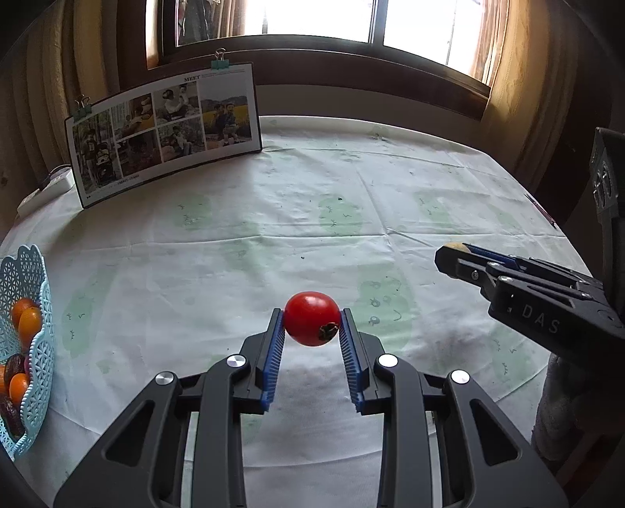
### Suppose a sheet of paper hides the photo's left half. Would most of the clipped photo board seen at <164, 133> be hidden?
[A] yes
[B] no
A

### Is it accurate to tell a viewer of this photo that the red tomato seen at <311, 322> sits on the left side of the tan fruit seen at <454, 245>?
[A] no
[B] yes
B

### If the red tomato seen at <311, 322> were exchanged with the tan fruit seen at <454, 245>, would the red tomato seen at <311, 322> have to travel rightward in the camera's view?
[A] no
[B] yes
B

